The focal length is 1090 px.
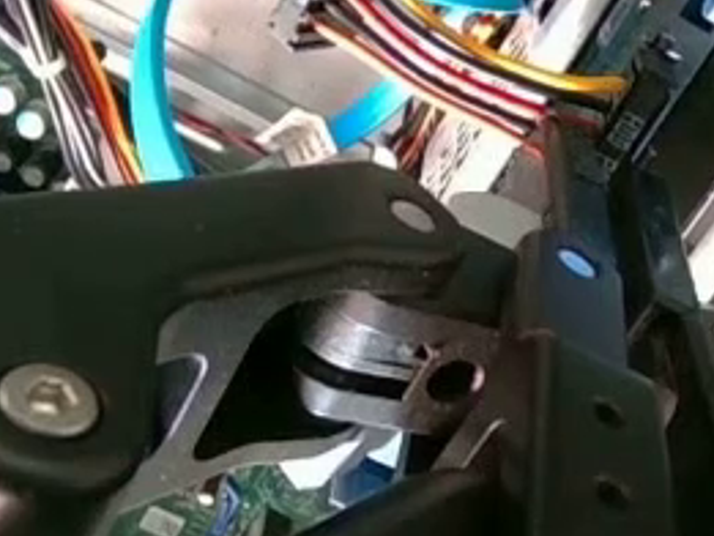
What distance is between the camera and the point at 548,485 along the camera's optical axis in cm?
8.0

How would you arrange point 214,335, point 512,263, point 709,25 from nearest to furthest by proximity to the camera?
point 214,335 → point 512,263 → point 709,25

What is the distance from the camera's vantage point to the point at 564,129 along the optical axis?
15.3 cm

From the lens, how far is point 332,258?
4.02 inches

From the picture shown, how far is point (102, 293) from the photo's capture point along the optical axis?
0.09 meters

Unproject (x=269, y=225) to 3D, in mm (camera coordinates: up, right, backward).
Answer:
(4, -8, -101)

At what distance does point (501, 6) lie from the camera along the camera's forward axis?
193mm

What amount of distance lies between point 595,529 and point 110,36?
10.64 inches

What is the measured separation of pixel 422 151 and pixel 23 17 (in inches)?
3.53

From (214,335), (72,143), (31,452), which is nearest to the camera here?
(31,452)

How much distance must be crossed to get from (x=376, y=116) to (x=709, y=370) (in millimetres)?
154

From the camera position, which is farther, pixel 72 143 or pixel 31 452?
pixel 72 143

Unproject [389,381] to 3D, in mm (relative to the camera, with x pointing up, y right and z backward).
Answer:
(-12, 4, -115)

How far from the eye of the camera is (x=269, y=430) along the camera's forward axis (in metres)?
0.11

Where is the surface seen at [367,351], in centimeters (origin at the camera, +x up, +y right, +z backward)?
(-0.9, 0.1, -11.2)

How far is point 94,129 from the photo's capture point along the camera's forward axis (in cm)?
26.0

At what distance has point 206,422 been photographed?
0.10m

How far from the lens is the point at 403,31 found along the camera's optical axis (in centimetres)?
15.6

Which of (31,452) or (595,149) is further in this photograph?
(595,149)

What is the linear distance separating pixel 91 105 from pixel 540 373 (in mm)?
183

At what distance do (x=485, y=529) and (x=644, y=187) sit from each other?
73mm

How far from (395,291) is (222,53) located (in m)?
0.23

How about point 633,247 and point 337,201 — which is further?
point 633,247
